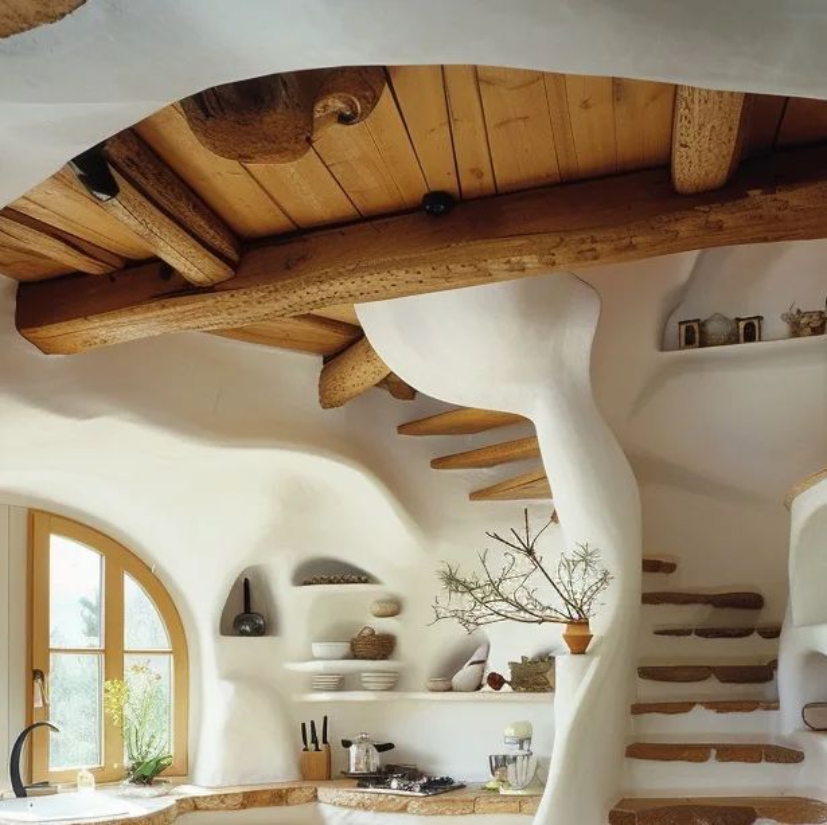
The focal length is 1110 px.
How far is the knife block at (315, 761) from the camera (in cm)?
592.6
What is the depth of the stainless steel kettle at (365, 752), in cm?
583.2
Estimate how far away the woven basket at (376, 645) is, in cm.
614.1
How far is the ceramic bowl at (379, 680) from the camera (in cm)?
606.2
